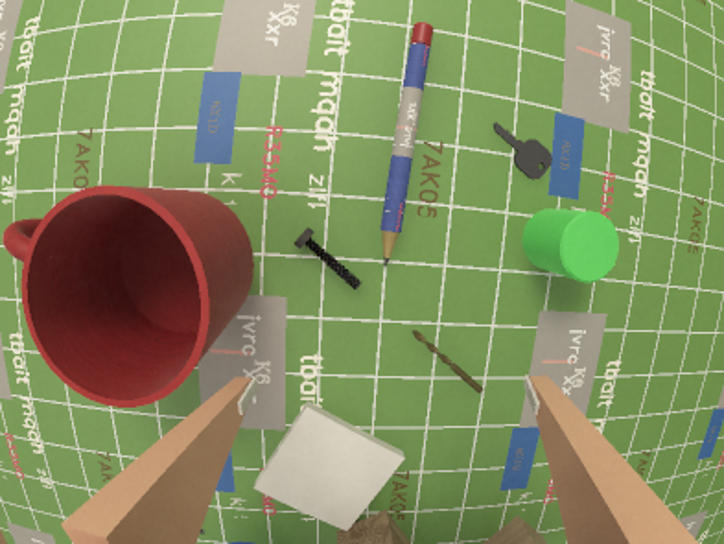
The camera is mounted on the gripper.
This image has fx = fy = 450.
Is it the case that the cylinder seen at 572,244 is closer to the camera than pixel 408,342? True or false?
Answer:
true
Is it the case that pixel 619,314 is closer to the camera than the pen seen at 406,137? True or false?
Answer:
false
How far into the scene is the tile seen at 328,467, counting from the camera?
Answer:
roughly 9.7 inches
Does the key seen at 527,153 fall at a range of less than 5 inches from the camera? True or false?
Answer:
false
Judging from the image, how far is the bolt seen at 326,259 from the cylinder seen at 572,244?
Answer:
roughly 4.8 inches
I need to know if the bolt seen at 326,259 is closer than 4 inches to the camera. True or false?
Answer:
false
